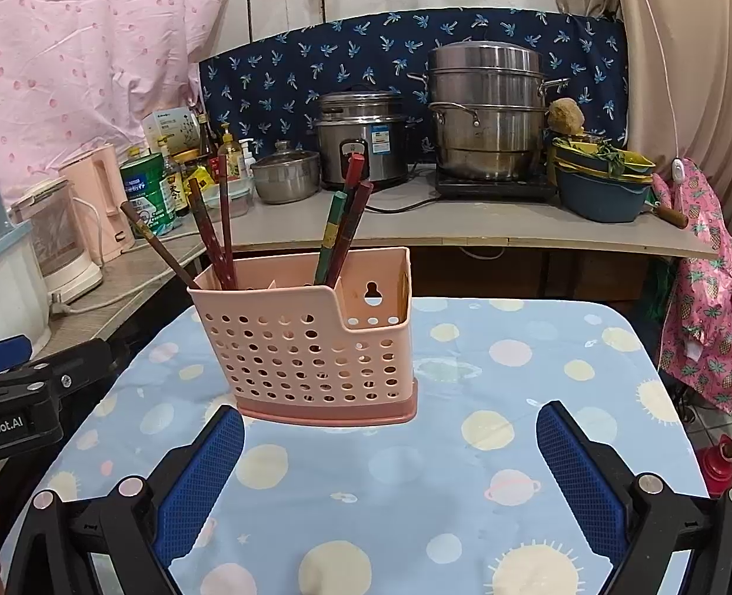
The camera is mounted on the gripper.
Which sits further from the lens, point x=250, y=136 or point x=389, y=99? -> Point x=250, y=136, it's more distant.
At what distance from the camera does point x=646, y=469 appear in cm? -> Roughly 21.5 centimeters.
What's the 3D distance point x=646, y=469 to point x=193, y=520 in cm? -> They're about 32.8 centimeters apart.
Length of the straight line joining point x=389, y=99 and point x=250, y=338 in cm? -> Close to 78.8 centimeters.
